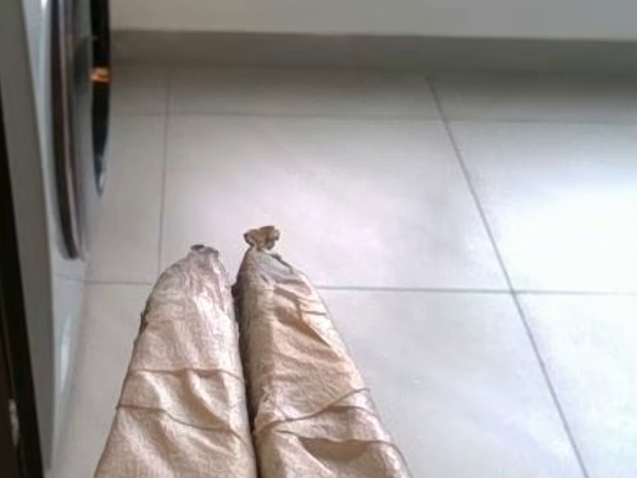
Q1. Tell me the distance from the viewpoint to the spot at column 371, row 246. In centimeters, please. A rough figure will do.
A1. roughly 178 cm

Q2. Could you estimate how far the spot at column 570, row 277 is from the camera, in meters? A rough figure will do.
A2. roughly 1.78 m

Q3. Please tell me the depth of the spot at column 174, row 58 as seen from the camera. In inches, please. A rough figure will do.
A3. roughly 91 in

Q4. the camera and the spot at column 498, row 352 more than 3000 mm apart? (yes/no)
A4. no

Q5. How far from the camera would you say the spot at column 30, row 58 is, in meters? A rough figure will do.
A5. roughly 0.88 m

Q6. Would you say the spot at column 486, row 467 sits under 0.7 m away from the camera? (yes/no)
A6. no

